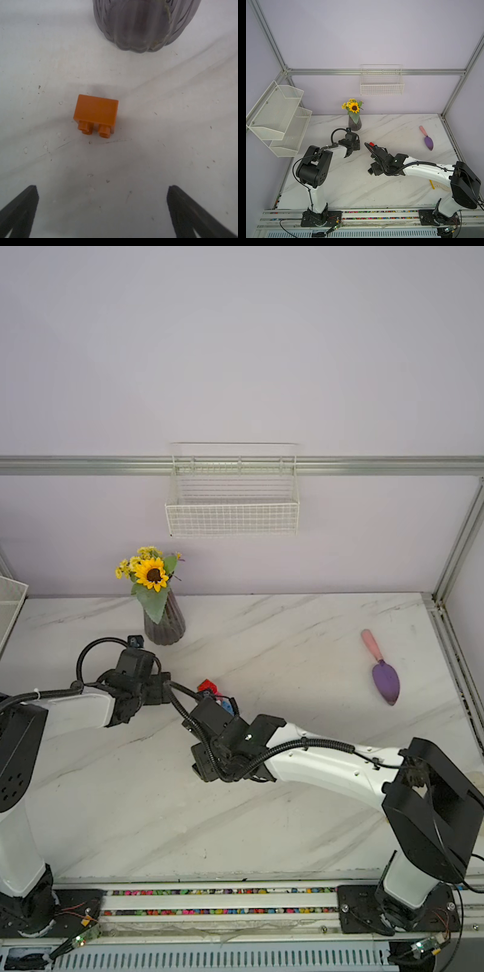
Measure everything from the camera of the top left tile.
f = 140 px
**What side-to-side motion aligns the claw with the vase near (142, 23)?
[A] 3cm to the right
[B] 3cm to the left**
[A]

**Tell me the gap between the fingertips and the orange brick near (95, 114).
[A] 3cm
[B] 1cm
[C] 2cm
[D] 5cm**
[D]

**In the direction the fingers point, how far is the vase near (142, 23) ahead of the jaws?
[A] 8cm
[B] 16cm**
[A]

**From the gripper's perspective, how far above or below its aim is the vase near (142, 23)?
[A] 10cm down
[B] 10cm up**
[B]

